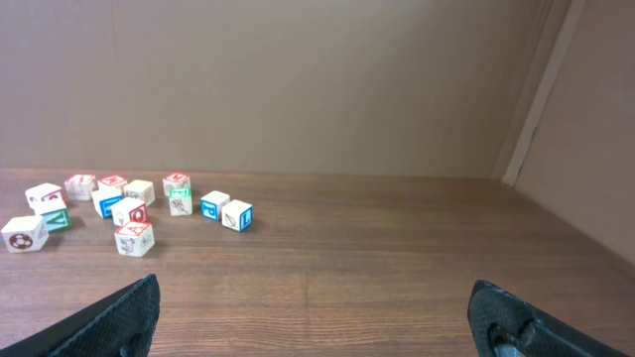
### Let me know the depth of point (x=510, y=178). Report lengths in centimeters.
Roughly 70 cm.

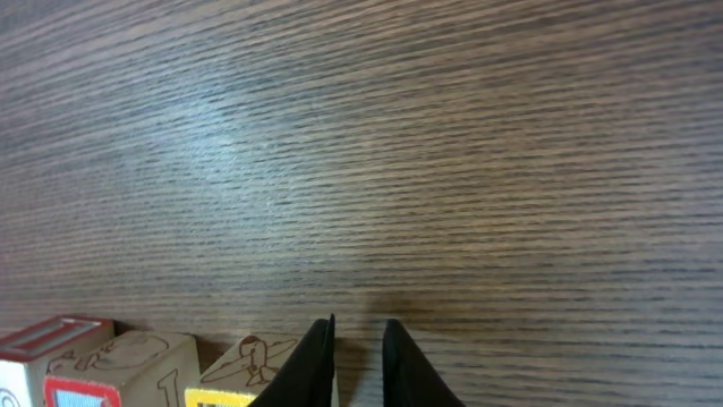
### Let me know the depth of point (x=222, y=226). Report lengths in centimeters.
Roughly 12 cm.

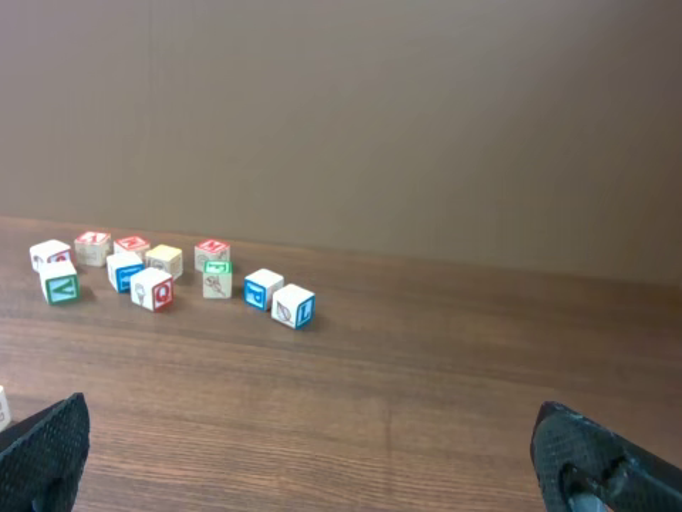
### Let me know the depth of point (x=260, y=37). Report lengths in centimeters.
Roughly 52 cm.

